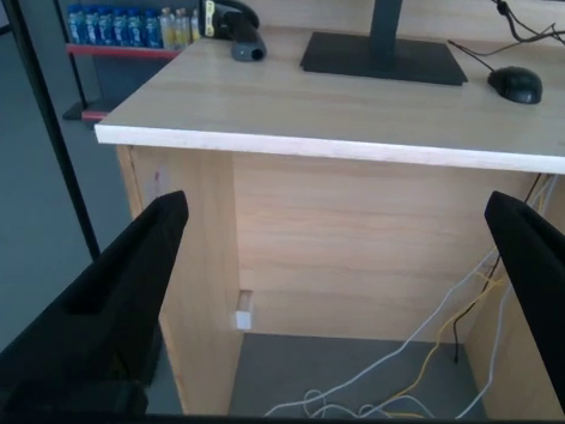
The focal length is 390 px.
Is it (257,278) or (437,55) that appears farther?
(257,278)

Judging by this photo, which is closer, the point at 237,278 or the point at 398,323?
the point at 237,278

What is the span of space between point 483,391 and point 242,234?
2.701 feet

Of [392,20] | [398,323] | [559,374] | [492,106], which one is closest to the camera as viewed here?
[559,374]

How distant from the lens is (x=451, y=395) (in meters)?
1.101

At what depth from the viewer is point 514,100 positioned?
1.553ft

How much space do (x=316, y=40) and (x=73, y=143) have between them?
1750mm

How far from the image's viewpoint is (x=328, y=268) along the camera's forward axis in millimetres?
1078

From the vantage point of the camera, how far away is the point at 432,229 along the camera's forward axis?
3.203 feet

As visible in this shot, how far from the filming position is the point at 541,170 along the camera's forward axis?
0.351 m

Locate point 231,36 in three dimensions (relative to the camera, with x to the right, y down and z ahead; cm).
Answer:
(-7.6, -26.1, 59.5)

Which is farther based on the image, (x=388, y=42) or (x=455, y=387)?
(x=455, y=387)

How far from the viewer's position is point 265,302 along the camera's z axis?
117.6cm

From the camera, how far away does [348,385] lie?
1.136m

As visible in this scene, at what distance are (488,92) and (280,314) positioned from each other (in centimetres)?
89.6

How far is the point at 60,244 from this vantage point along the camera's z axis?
5.225ft

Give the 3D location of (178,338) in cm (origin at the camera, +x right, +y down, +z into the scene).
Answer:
(-16.8, 20.7, 64.6)

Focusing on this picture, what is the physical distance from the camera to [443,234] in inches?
38.75

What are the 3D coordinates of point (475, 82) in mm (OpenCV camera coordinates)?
(270, -181, 532)

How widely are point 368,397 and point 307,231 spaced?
529 millimetres

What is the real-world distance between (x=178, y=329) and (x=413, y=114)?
1.587 feet

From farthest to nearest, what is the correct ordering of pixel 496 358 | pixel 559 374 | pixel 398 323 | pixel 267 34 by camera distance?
pixel 398 323 > pixel 496 358 > pixel 267 34 > pixel 559 374

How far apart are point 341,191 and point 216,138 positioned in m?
0.597
